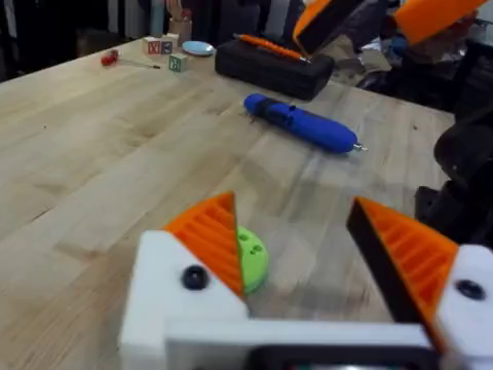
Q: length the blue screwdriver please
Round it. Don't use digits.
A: Nine inches
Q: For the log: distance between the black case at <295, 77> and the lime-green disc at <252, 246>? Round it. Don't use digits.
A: Nineteen inches
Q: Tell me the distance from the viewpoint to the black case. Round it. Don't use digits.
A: Thirty inches
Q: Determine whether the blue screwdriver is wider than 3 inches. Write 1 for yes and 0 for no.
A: 0
